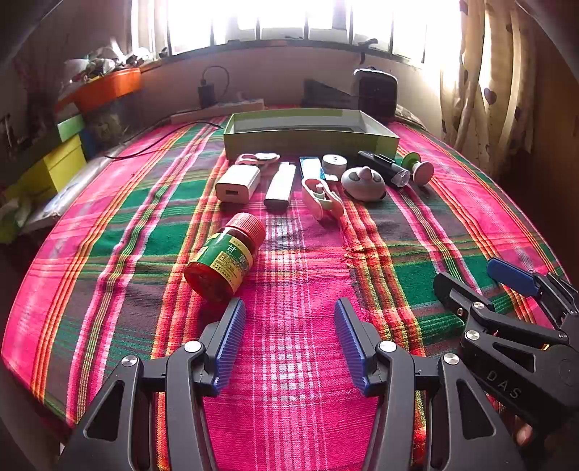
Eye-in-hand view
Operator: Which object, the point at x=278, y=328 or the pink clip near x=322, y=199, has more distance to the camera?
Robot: The pink clip near x=322, y=199
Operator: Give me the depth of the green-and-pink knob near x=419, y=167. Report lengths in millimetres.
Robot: 216mm
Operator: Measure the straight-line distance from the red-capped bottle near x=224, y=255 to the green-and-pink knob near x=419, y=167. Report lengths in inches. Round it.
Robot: 9in
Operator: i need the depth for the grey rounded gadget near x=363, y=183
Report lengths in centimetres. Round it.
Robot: 20cm
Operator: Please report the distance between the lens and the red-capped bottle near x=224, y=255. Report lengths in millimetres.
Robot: 117mm
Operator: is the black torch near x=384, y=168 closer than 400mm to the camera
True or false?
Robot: True
